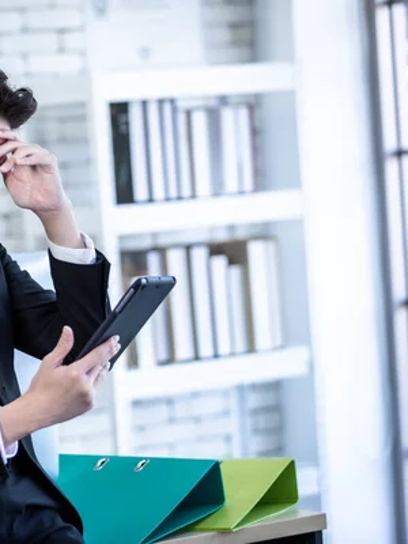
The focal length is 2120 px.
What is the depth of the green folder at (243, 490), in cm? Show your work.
Edges: (187, 529), (294, 461)
True size: about 25.8 cm
Apparent size = sqrt((294 - 187)^2 + (529 - 461)^2) = 127 px
Depth = focal length * true size / apparent size = 2120 * 25.8 / 127 = 430.7 cm
